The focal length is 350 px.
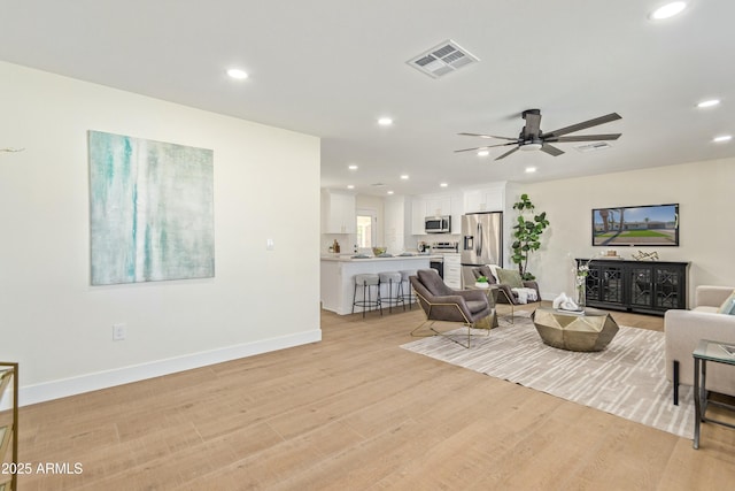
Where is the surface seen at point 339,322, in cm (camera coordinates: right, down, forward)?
(-44, 121, 547)

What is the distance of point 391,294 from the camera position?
6.66 meters

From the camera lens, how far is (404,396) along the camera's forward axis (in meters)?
2.85

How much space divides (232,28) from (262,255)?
7.76 ft

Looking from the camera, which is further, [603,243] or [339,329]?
[603,243]

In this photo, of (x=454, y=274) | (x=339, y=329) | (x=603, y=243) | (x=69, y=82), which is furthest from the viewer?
(x=454, y=274)

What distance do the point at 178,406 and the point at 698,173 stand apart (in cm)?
792

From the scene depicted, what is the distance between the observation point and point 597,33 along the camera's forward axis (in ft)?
7.31

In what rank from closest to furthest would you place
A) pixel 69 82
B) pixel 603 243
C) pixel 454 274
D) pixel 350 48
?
pixel 350 48 → pixel 69 82 → pixel 603 243 → pixel 454 274

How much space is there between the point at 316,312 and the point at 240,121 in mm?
2426

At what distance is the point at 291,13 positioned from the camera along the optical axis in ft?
6.73

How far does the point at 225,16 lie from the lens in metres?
2.08

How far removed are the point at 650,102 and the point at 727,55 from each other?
823mm

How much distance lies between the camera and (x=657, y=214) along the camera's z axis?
20.0 ft

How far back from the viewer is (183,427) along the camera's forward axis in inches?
94.2

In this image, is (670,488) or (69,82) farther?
(69,82)

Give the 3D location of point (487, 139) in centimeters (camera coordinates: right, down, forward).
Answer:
(161, -142, 466)

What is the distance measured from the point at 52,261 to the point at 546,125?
4962 millimetres

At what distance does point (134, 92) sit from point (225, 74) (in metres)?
1.01

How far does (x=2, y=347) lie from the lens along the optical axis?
2.61 meters

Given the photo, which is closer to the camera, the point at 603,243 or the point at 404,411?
the point at 404,411

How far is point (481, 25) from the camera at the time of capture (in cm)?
215

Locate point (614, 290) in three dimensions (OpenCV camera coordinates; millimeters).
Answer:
(4453, 806, 6246)
